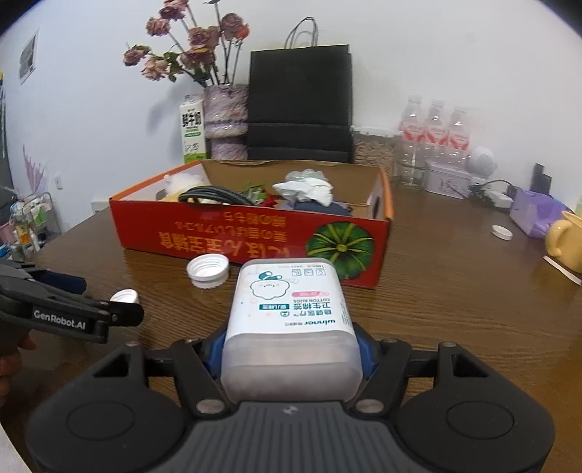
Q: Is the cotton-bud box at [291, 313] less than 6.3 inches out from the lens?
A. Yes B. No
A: A
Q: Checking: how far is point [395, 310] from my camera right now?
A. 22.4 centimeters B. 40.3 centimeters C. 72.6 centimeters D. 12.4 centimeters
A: A
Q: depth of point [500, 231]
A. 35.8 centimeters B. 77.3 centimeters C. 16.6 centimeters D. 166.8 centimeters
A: A
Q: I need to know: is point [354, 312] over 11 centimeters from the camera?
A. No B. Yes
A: B
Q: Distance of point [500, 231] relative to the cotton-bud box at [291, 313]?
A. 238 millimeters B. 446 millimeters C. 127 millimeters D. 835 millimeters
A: B
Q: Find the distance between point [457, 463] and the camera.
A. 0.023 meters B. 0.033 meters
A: B
